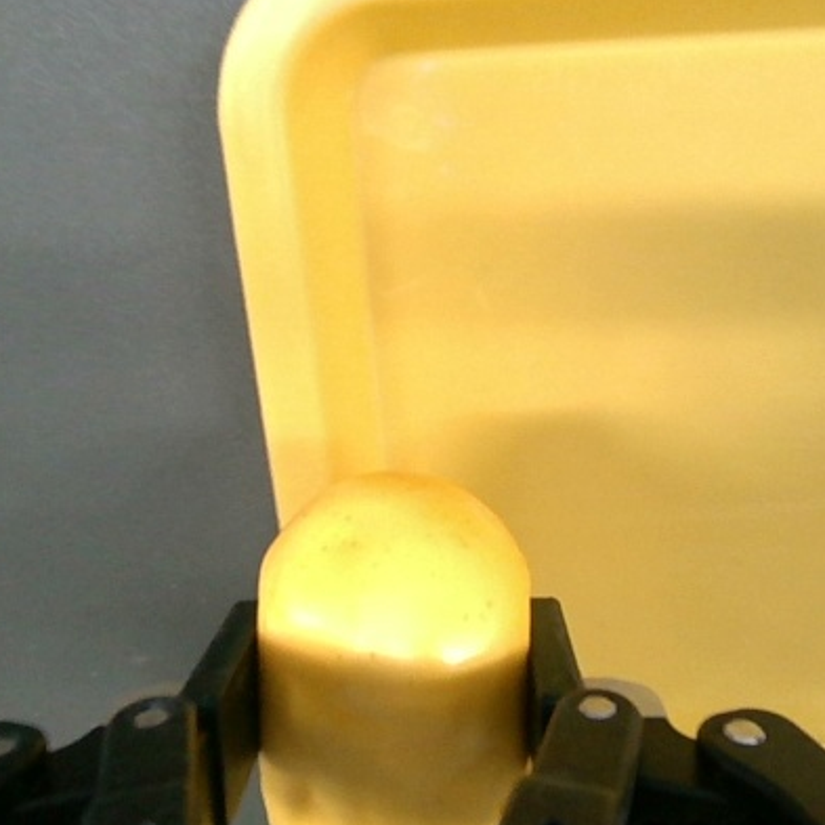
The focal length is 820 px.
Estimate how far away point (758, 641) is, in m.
0.239
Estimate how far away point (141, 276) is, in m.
0.207
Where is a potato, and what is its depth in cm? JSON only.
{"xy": [395, 624], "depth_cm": 13.1}
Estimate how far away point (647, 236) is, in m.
0.202
